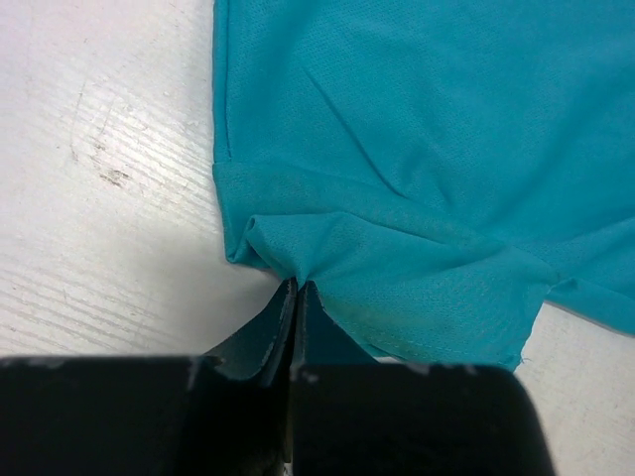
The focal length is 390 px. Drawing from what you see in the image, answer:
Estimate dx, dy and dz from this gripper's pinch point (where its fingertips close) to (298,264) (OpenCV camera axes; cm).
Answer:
(-0.2, -0.8, 0.8)

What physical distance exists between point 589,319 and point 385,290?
136mm

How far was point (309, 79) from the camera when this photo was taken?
0.561 ft

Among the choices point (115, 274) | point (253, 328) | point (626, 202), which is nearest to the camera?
point (253, 328)

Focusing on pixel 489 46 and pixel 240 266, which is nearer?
pixel 240 266

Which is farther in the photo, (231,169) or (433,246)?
(433,246)

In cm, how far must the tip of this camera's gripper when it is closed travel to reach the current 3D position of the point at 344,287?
2.7

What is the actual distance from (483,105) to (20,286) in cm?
22.0

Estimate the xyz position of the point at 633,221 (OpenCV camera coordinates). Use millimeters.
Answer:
(182, -12, 220)

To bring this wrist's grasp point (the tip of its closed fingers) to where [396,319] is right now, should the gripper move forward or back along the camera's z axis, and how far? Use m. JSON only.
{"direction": "forward", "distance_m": 0.025}

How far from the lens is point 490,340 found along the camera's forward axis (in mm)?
189

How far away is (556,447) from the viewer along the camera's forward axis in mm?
213

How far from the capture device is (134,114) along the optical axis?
0.501 feet

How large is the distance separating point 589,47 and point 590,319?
0.155 meters

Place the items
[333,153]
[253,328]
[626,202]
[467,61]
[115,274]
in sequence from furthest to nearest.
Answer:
[626,202] > [467,61] > [333,153] > [115,274] > [253,328]

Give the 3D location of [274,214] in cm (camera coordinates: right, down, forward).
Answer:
(-1.7, -1.2, 16.5)

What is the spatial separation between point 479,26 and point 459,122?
5.5cm

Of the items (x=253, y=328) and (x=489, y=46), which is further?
(x=489, y=46)

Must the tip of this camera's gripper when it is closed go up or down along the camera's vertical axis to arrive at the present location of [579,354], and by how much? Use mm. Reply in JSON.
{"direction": "down", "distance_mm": 46}

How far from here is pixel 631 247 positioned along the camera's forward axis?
0.724 feet

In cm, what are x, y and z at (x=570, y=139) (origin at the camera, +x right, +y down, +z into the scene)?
(14.2, -5.7, 21.5)

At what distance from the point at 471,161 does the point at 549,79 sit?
0.241 ft

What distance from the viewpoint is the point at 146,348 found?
0.154m

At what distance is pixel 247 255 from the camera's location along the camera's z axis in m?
0.161

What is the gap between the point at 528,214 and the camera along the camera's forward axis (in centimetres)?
20.5

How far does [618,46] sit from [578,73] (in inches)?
1.32

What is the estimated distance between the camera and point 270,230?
156 mm
